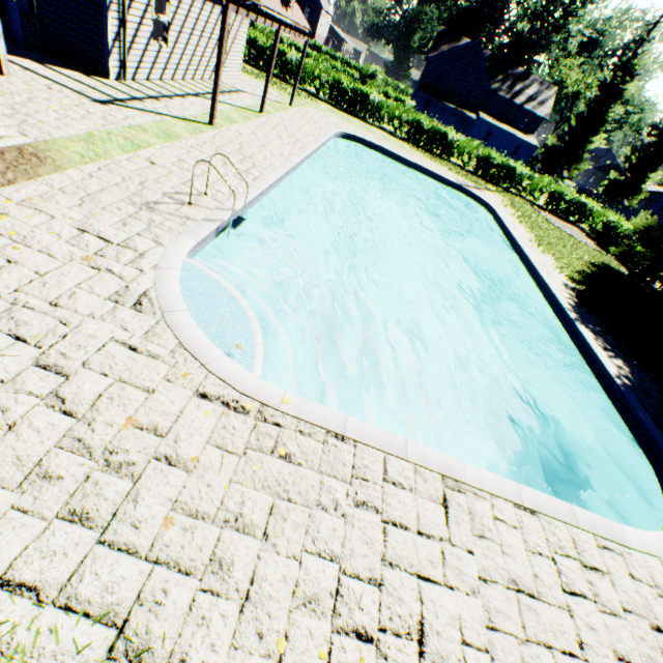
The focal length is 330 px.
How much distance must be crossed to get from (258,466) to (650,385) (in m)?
10.5

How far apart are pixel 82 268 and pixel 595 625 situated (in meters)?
7.28

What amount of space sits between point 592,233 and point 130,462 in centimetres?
3295

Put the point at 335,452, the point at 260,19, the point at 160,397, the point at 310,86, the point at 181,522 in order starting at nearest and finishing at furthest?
1. the point at 181,522
2. the point at 160,397
3. the point at 335,452
4. the point at 260,19
5. the point at 310,86

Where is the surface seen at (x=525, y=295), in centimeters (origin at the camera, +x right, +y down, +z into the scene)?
(750, -138, 1280)

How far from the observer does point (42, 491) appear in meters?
2.61

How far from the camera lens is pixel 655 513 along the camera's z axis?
5.93m

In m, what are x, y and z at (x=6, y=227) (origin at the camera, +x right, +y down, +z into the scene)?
(-4.33, -1.39, 4.42)

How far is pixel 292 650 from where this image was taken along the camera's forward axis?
2.48 meters

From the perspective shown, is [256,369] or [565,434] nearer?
[256,369]

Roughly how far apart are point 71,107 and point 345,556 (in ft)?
35.5

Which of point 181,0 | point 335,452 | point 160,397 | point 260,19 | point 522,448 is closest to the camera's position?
point 160,397

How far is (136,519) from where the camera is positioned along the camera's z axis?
270 cm

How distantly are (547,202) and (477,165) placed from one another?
258 inches

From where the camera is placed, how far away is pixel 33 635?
80.4 inches

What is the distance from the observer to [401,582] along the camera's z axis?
10.1 ft

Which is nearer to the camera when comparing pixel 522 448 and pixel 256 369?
pixel 256 369

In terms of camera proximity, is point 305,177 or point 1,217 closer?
point 1,217

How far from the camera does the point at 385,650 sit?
269 centimetres

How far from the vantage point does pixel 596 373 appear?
863 cm

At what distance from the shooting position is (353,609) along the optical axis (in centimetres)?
280

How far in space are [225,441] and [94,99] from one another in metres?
10.3

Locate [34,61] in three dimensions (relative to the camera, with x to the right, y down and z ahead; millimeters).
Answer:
(-8114, -7377, 9062)
